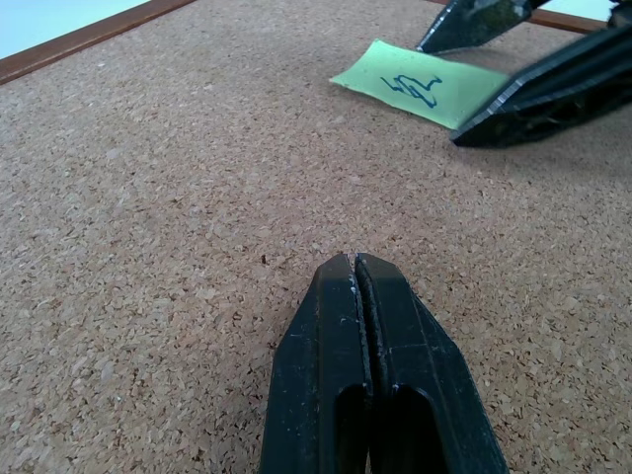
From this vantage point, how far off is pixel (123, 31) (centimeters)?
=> 21.0 centimeters
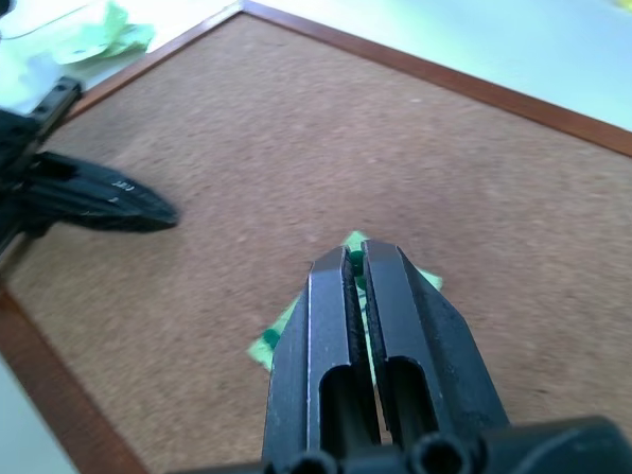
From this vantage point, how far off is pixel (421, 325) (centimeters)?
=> 6.9 centimeters
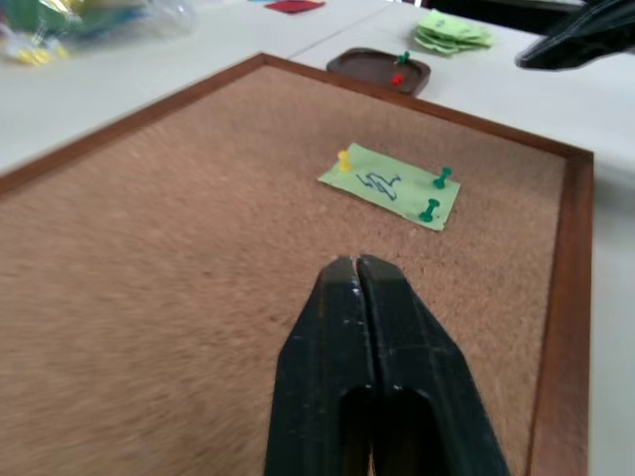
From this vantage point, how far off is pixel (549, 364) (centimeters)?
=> 15.4 centimeters
